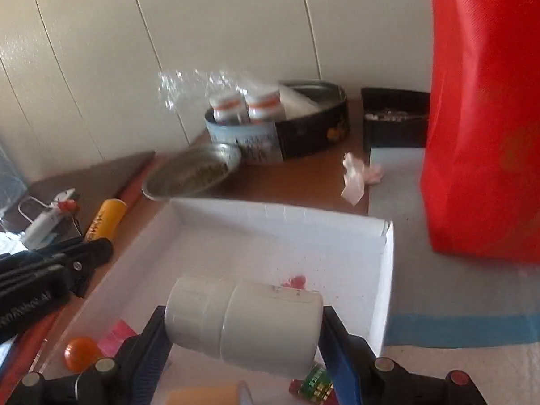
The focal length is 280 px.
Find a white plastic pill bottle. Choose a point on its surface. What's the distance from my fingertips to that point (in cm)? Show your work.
Where the fingertips would meet: pixel (247, 313), depth ≈ 12.9 cm
White plastic pill bottle: pixel (245, 324), depth ≈ 9.4 cm
Ahead = object depth - fingertip depth = 9.4 - 12.9 = -3.5 cm
Right of the fingertips ≈ -0.1 cm
Down from the fingertips ≈ -0.6 cm
Straight-line distance = √(ahead² + right² + down²) = √((-3.5)² + (-0.1)² + (-0.6)²) = 3.6 cm
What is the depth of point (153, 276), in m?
0.295
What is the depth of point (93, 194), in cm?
68.5
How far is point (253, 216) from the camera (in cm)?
28.8
